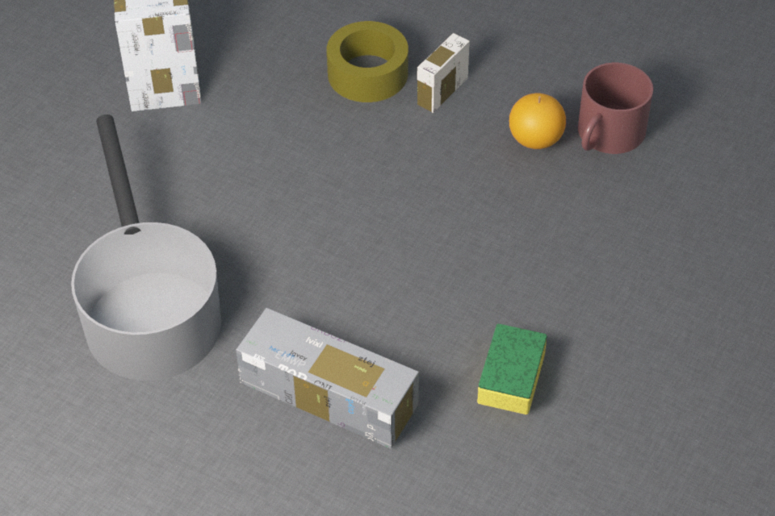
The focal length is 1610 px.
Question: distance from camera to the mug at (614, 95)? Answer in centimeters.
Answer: About 218 cm

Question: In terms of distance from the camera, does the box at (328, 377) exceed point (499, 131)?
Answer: No

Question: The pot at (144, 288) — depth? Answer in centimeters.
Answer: About 200 cm

